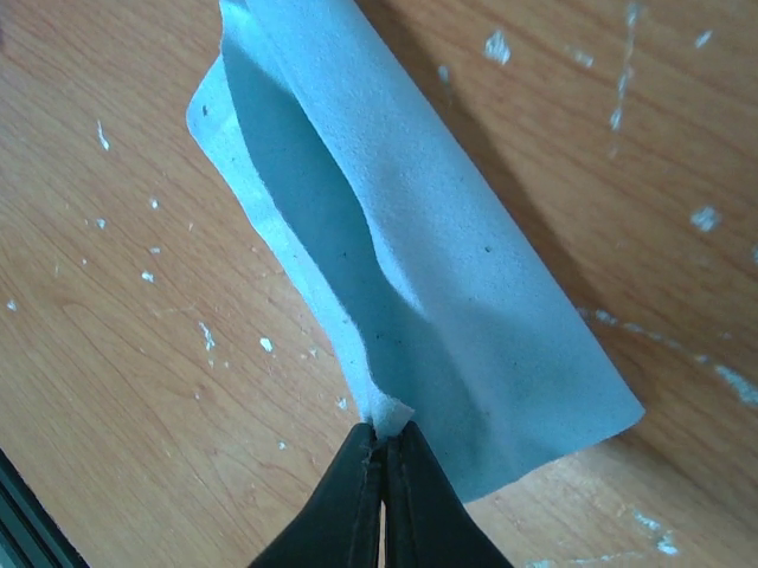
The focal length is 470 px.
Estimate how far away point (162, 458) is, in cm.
18.2
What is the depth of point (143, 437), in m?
0.186
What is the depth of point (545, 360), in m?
0.093
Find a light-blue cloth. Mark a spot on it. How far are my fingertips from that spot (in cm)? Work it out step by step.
Where the fingertips would meet: at (385, 439), depth ≈ 9.6 cm
Light-blue cloth: at (454, 331), depth ≈ 9.6 cm
Forward = object depth − fingertip depth = 9.6 − 9.6 = 0.0 cm
Right of the fingertips ≈ 1.4 cm
Down from the fingertips ≈ -2.2 cm
Distance = √(forward² + right² + down²) = √(0.0² + 1.4² + (-2.2)²) = 2.6 cm
